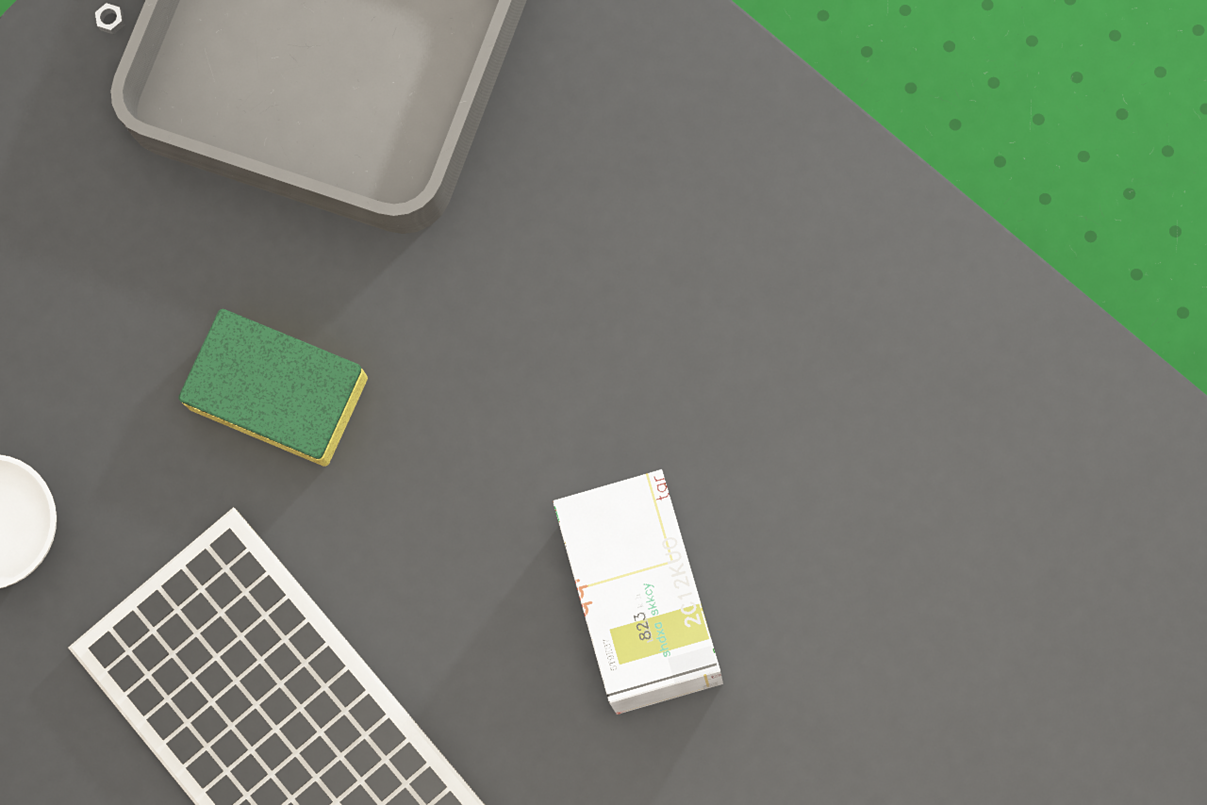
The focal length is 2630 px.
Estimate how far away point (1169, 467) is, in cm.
157.4
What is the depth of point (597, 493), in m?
1.524
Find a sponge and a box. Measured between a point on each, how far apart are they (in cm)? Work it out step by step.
Sponge: at (273, 386), depth ~ 159.3 cm
Box: at (637, 592), depth ~ 151.0 cm
Difference in the image plane ~ 25.0 cm
Depth difference = 159.3 - 151.0 = 8.3 cm
Distance = sqrt(difference in the image plane**2 + depth difference**2) = sqrt(25.0**2 + 8.3**2) = 26.3 cm
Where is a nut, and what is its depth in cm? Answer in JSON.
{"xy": [104, 13], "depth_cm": 167.9}
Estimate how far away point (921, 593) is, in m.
1.568
